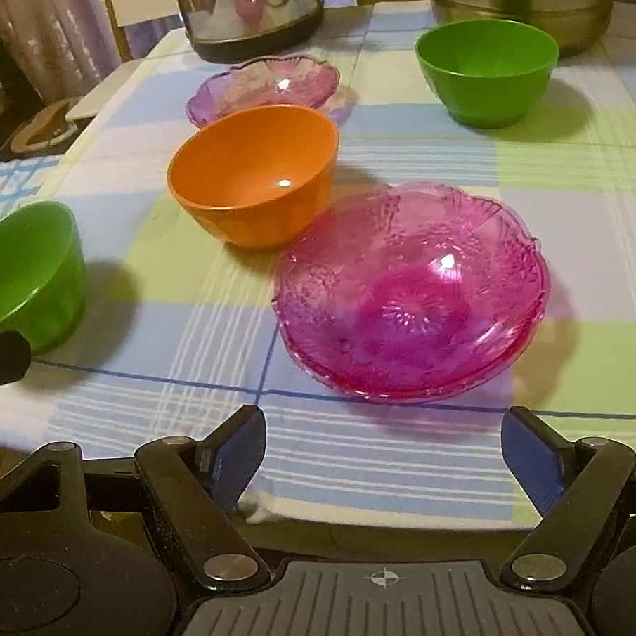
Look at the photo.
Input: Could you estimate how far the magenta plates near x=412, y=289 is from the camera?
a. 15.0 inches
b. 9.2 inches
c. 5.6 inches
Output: a. 15.0 inches
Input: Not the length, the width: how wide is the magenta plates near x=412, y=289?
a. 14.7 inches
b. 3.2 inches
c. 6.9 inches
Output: c. 6.9 inches
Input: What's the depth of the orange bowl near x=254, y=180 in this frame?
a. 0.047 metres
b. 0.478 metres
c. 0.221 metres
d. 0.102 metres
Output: b. 0.478 metres
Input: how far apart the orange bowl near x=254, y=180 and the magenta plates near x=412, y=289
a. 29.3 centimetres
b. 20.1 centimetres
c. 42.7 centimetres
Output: b. 20.1 centimetres
